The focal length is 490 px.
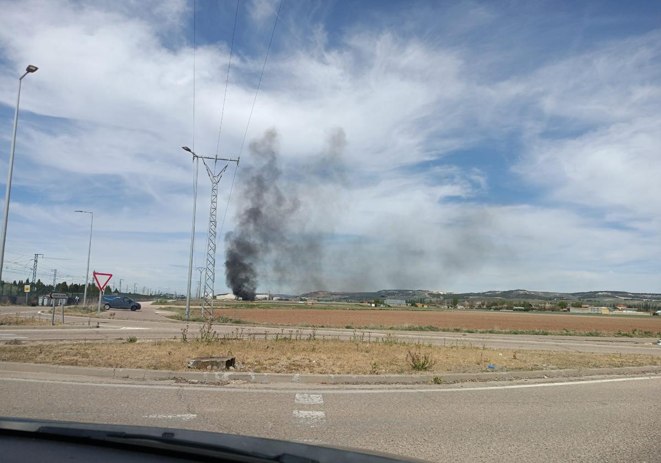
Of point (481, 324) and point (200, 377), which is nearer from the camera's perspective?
point (200, 377)

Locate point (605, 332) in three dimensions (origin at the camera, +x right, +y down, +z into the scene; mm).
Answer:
(22097, 8074, 39062)

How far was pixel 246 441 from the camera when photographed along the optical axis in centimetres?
297

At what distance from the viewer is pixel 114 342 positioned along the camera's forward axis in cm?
1455

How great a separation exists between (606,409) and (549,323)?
185 feet

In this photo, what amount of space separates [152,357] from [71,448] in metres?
8.42

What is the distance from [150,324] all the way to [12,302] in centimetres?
3831

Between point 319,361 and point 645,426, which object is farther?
point 319,361

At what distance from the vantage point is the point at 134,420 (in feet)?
19.8

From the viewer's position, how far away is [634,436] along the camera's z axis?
609 centimetres

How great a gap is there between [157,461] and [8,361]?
931 cm

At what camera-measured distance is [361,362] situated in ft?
37.4

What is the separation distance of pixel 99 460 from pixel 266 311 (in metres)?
65.4

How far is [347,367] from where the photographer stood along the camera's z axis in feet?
34.6

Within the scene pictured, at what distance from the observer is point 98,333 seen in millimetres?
18844

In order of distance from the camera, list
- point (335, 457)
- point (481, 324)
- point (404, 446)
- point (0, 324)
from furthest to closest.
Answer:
1. point (481, 324)
2. point (0, 324)
3. point (404, 446)
4. point (335, 457)

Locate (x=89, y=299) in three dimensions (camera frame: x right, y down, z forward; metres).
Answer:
(-31.54, 8.83, 63.66)

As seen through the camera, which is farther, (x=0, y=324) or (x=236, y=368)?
(x=0, y=324)

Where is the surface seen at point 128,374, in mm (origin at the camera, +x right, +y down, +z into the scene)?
(-3853, 2721, 9258)

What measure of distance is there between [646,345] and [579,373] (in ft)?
53.6

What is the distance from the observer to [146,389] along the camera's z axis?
8141 millimetres

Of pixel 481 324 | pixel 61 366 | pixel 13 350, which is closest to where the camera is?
pixel 61 366

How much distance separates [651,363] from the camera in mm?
13828
